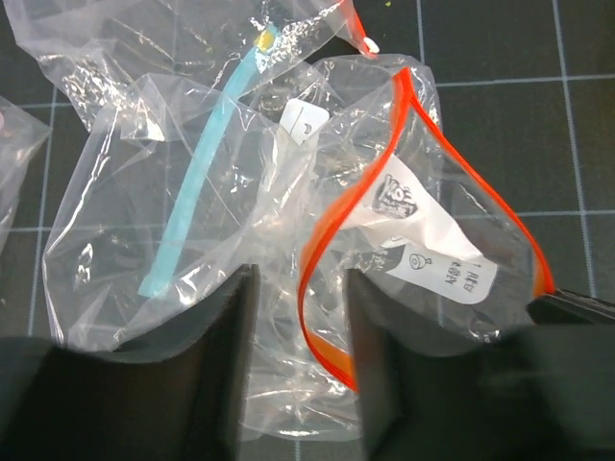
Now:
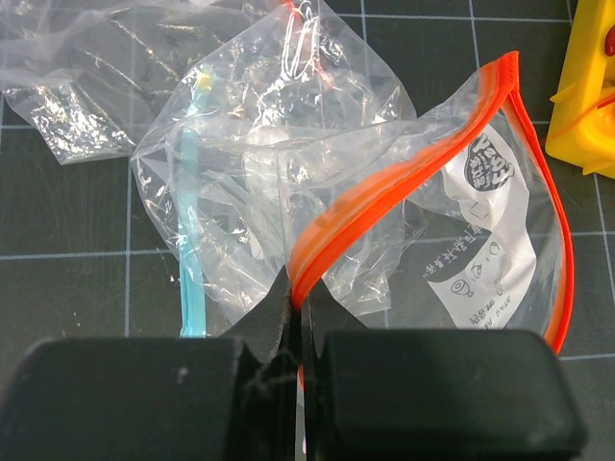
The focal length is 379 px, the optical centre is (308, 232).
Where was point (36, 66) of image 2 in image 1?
[72, 38]
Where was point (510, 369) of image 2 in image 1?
on the gripper
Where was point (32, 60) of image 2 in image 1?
[69, 33]
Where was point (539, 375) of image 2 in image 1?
on the gripper
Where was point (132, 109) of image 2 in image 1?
[162, 78]
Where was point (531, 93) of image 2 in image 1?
out of view
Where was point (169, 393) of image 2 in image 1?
on the gripper
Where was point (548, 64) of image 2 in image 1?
out of view
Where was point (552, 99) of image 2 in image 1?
out of view
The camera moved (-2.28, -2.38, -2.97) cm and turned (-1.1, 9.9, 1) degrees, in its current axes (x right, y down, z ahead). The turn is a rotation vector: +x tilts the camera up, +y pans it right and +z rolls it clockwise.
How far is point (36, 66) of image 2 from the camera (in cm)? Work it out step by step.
Same point in image 1: (72, 38)
Lens distortion: small
With the camera's turn undone = (72, 38) rotated by (1.1, -9.9, -1) degrees = (-39, 6)
Disparity in x = -39 - 36 = -75 px
Pixels from centre = -39 - 308 = -347 px
Depth = (focal length * move right - pixels from centre * move ahead) / disparity = (379 * (-2.28) - (-347) * (-2.97)) / (-75) = (-864.12 - 1030.59) / (-75) = -1894.71 / (-75) = 25.3 cm
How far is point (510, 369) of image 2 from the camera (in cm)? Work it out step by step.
Same point in image 1: it moves with the camera, so can't triangulate
Depth by eye ≈ 3.2 cm
